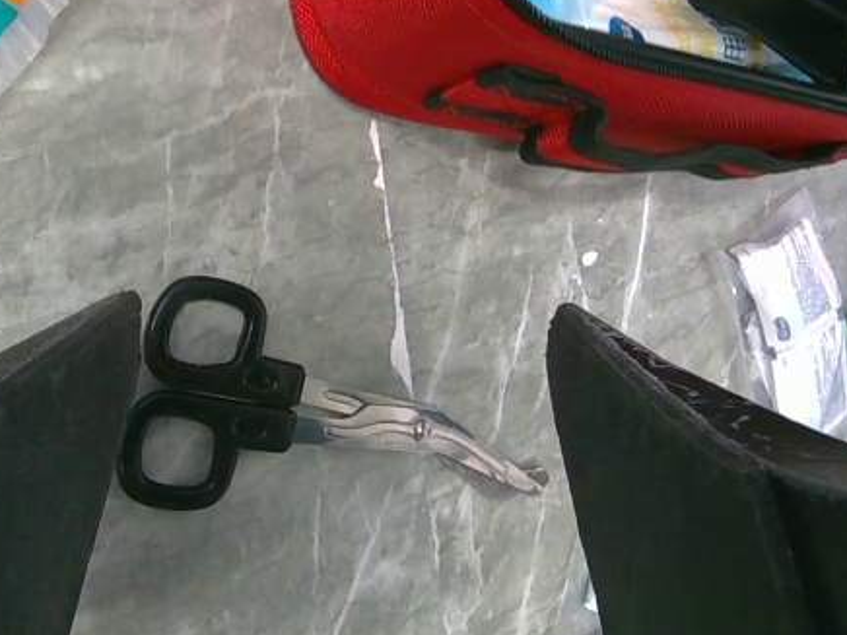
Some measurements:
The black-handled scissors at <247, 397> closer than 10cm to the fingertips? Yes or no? Yes.
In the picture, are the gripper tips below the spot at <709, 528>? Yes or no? No.
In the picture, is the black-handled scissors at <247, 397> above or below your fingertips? Below.
